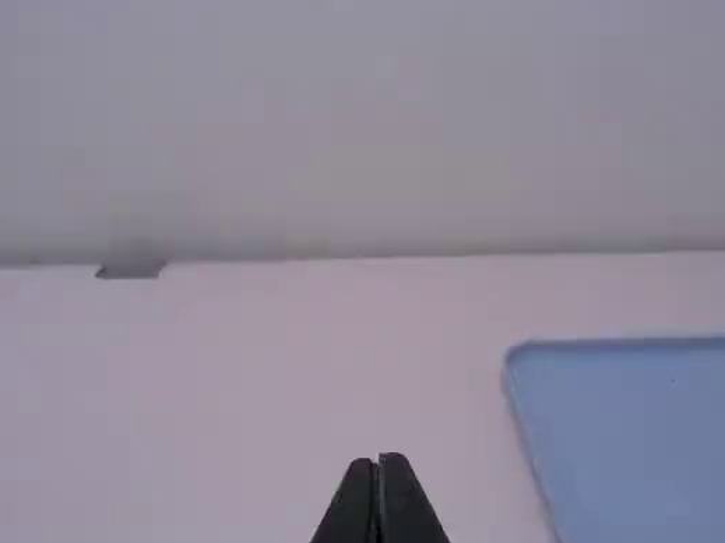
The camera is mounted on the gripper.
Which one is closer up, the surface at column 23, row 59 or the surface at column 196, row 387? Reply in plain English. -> The surface at column 196, row 387.
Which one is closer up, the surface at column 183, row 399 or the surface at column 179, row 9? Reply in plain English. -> The surface at column 183, row 399.
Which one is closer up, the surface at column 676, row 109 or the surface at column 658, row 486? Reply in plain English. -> The surface at column 658, row 486.
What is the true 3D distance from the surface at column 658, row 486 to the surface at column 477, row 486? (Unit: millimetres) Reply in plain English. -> It's about 108 millimeters.
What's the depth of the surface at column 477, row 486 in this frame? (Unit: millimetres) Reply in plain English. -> Close to 324 millimeters.
